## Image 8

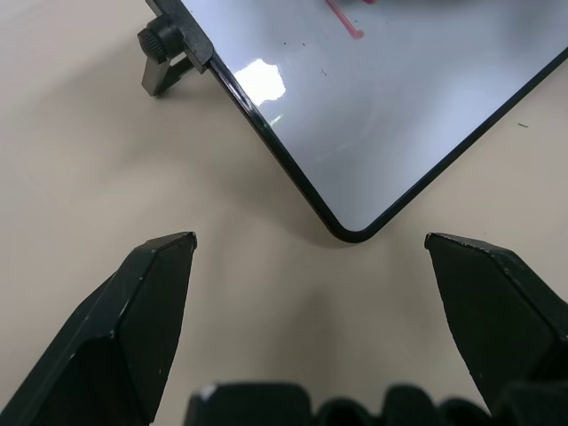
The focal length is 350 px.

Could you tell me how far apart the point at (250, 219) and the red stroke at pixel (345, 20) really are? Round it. 9 centimeters
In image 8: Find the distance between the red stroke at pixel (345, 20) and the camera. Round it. 14 centimeters
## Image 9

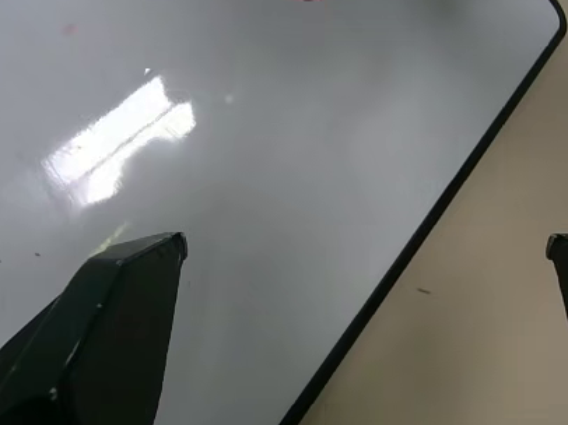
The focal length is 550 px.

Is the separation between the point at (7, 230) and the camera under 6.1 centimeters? no
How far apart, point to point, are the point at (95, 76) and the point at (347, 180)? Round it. 8 centimeters
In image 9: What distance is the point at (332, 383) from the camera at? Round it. 15 centimeters
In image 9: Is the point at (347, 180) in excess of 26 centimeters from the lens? no
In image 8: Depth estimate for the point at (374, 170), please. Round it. 13 centimeters
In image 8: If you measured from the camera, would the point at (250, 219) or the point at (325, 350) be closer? the point at (325, 350)
